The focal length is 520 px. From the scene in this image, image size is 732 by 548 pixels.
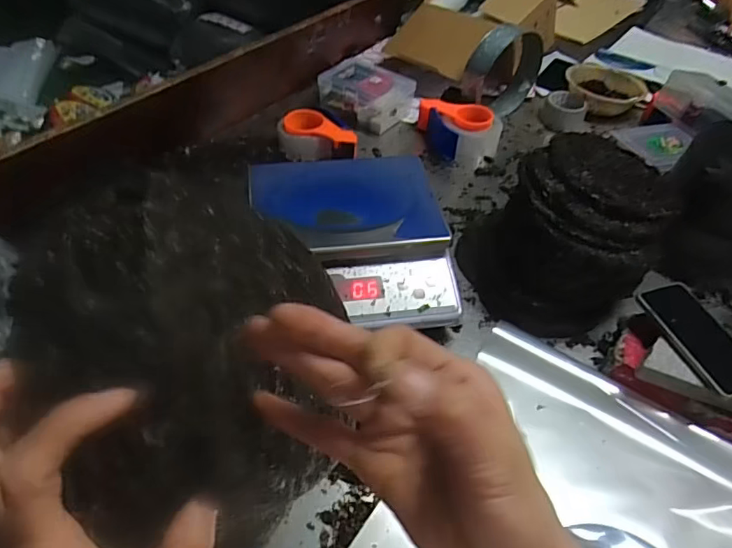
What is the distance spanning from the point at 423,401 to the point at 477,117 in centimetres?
96.7

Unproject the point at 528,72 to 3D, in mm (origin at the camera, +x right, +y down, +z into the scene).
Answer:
(368, -455, 1179)

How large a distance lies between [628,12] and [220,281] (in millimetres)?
1776

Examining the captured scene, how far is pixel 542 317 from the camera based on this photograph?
74.3 cm

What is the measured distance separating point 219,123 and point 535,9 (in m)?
0.728

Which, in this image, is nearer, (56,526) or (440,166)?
(56,526)

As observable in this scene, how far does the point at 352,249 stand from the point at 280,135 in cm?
39.4

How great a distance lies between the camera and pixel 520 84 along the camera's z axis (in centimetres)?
119.8

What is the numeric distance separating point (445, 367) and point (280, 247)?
17.6cm

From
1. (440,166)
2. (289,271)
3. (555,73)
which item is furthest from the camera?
(555,73)

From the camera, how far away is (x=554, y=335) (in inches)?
29.35

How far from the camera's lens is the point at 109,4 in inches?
84.28

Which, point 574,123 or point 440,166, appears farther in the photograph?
point 574,123

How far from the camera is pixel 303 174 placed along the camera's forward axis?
79.4 centimetres

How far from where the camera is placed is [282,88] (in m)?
1.134

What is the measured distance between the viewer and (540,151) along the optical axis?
768 millimetres

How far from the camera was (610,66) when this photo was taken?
1270mm

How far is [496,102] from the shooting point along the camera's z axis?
1.205 meters

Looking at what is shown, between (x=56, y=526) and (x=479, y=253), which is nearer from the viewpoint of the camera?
(x=56, y=526)

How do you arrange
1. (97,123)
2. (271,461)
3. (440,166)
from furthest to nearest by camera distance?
(440,166), (97,123), (271,461)

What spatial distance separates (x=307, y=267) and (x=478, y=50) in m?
0.847

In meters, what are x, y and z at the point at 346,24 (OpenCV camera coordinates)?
(-0.044, -0.562, 1.180)

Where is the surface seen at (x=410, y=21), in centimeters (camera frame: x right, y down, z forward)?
(10.6, -60.8, 125.7)
